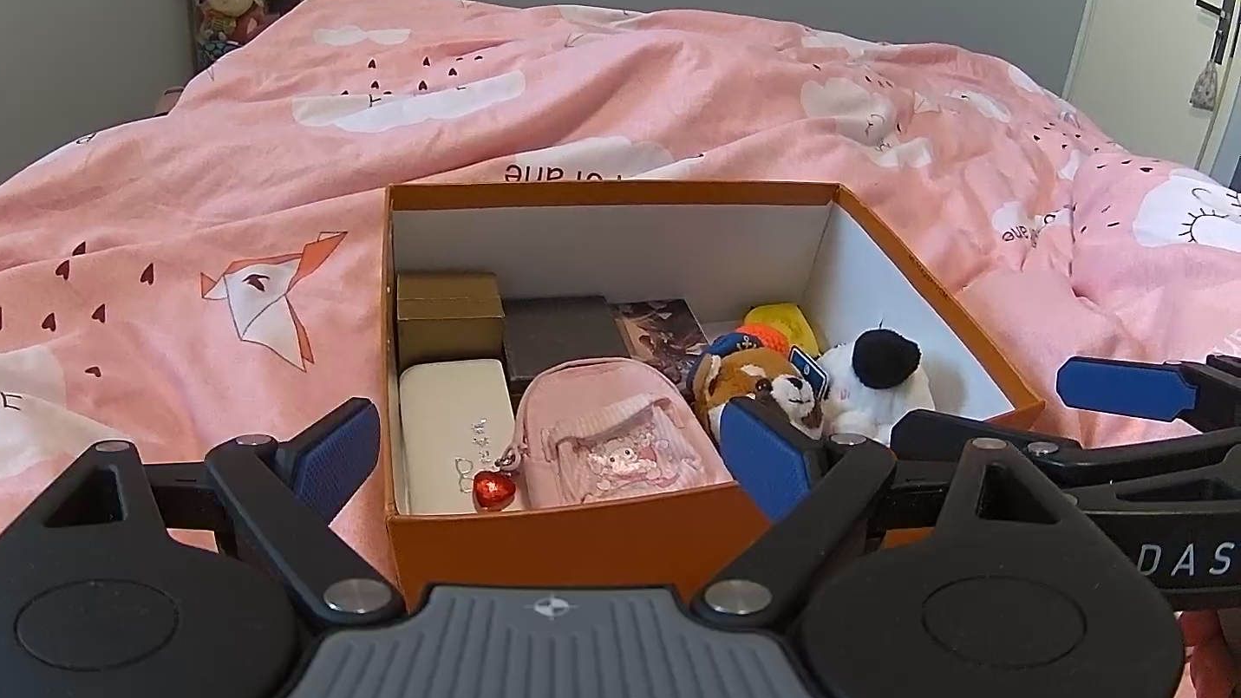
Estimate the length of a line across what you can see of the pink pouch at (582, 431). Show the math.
Actual size ≈ 8.5 cm
Endpoints: (513, 442), (693, 415)
Apparent size = √((693 - 513)² + (442 - 415)²) = 182 px
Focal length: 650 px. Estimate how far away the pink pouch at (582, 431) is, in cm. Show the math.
Depth = focal length · actual size / apparent size = 650 · 8.5 / 182 = 30.4 cm
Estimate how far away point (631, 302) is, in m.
0.43
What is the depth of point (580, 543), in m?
0.20
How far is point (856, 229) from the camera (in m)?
0.39
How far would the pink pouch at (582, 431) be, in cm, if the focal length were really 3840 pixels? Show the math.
Depth = focal length · actual size / apparent size = 3840 · 8.5 / 182 = 179.3 cm
